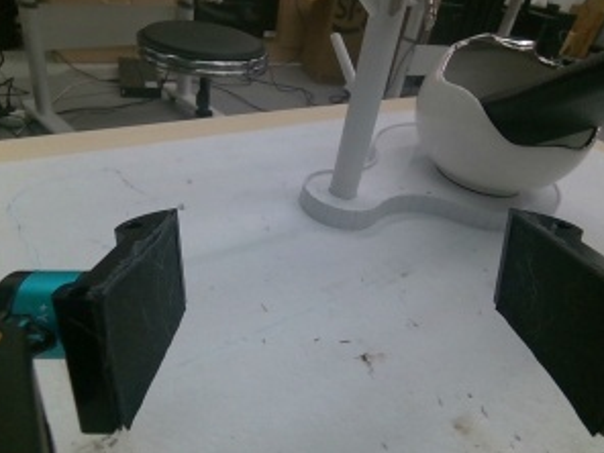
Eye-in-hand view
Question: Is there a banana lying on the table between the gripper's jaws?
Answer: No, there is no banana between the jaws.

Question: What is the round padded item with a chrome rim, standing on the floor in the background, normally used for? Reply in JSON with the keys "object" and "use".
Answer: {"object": "stool", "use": "sitting on"}

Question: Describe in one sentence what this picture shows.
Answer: Two black gripper jaws reach over a marked white tabletop toward a white bowl with a wavy rim and a pale upright stand, with a stool and cables on the floor behind.

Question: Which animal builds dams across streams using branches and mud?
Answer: The beaver

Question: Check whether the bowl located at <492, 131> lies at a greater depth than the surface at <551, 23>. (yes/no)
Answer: No

